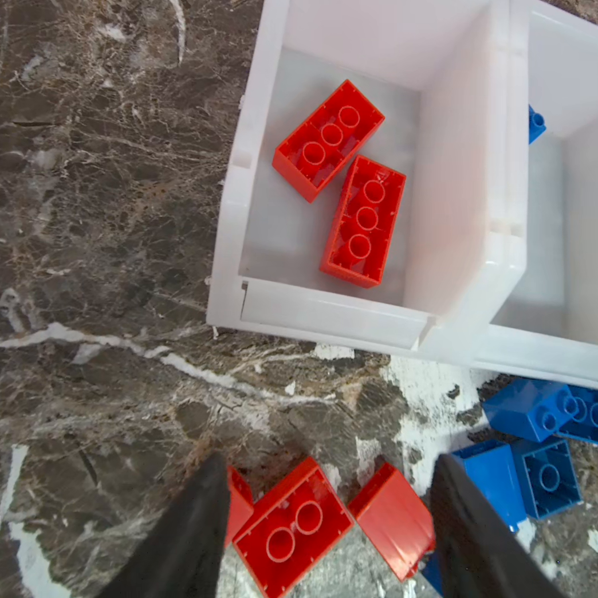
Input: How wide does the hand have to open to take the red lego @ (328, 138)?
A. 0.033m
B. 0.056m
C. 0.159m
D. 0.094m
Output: A
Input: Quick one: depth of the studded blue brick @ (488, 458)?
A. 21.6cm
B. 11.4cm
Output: A
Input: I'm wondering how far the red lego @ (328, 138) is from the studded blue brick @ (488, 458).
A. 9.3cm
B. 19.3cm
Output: B
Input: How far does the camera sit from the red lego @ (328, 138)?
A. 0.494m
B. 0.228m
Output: B
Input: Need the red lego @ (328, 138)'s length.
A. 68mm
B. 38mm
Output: A
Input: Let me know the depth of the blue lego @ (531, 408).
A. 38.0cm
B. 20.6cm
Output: B
